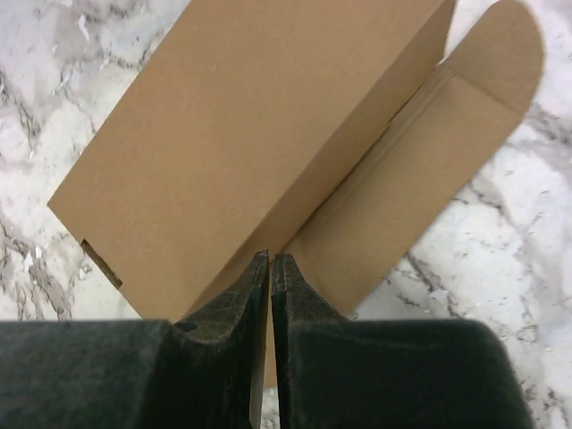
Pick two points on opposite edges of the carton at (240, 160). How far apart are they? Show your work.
Physical span ≈ 19.7 cm
Edge pixels: (79, 160), (485, 160)
Apparent span = 485 - 79 = 406 px
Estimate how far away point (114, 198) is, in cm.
15.7
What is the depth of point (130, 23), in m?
0.22
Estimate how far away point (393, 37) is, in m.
0.13
